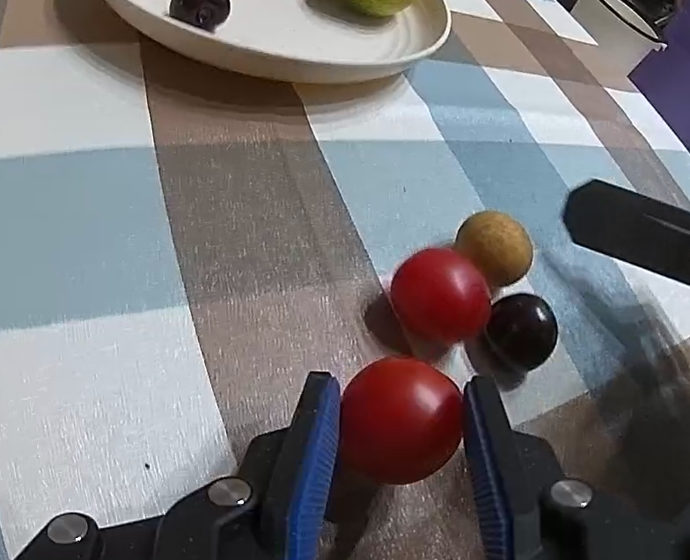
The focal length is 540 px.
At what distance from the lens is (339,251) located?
0.234m

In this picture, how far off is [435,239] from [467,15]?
0.276 metres

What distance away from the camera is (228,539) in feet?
0.248

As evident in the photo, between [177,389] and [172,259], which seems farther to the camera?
[172,259]

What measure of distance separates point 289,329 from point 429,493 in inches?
3.17

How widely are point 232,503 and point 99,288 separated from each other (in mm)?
131

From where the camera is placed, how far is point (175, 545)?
6.9 centimetres

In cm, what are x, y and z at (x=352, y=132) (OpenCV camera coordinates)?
(0.3, -7.8, 27.9)

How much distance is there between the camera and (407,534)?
0.175 metres

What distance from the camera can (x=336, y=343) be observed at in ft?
0.684

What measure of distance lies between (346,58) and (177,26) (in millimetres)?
118

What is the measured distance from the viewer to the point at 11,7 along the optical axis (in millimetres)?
243

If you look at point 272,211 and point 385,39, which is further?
point 385,39

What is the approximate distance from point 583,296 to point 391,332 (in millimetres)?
125

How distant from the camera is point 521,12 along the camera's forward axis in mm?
482

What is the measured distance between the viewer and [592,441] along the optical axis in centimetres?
22.4

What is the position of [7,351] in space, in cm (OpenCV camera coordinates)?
(-11.7, 2.6, 15.9)

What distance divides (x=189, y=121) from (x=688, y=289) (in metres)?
0.334

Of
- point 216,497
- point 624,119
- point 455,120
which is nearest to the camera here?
point 216,497

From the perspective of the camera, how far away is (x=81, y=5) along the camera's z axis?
0.859 ft

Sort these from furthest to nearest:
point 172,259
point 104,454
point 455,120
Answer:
point 455,120 > point 172,259 > point 104,454

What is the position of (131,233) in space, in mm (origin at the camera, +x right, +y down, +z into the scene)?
(-84, -17, 202)

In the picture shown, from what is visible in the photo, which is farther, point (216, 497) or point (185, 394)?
point (185, 394)
